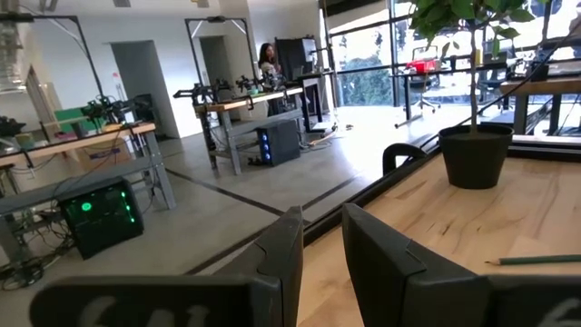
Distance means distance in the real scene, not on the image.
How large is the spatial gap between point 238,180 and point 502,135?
2.904m

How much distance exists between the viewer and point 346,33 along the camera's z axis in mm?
4594

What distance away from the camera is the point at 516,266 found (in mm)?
342

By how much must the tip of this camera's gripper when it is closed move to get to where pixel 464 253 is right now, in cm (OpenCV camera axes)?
(21.1, 9.4, 26.7)

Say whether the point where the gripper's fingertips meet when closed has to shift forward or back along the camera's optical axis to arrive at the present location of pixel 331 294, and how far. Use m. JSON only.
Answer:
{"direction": "forward", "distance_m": 0.237}

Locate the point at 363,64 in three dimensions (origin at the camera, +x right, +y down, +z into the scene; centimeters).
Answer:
(109.8, -158.9, 459.9)

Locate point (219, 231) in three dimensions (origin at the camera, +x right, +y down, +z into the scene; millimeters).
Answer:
(-563, 490, 2226)

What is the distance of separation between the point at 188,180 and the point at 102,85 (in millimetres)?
2853

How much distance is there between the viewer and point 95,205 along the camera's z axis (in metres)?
2.244

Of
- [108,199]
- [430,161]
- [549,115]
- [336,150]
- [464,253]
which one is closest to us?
[464,253]

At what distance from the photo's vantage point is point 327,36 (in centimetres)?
473.8

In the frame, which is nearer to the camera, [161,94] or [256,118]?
[256,118]

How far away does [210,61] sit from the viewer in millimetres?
5078

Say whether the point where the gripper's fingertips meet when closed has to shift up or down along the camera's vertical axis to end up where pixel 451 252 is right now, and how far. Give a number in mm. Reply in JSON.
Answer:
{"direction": "down", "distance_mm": 94}

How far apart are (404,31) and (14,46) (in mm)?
5370

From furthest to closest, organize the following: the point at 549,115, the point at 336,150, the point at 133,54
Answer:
1. the point at 133,54
2. the point at 336,150
3. the point at 549,115

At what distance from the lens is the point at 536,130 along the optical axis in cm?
256.2

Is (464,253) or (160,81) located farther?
(160,81)

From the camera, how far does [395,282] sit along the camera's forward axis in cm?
6.2

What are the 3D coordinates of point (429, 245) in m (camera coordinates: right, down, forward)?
(0.188, 0.110, 0.404)

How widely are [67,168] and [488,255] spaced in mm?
3134

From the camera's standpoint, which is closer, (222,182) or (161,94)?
(222,182)

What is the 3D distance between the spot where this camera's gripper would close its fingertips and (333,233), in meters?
0.377

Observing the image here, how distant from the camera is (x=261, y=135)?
3.413 meters

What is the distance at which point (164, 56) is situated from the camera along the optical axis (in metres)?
5.358

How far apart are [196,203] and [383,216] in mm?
2573

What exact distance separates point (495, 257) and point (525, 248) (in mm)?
45
